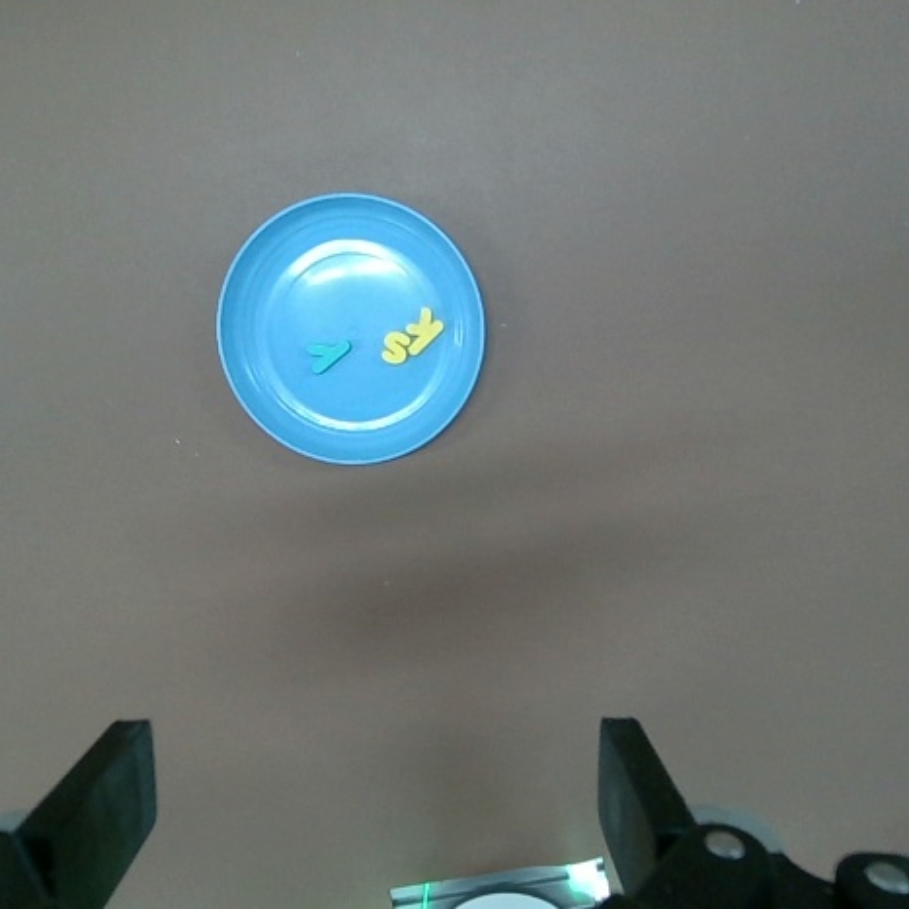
Query: How far are the gripper fingertips from the blue plate at (350, 309), in centimetres? Tell me briefly.
Result: I'd put it at 44.0 cm.
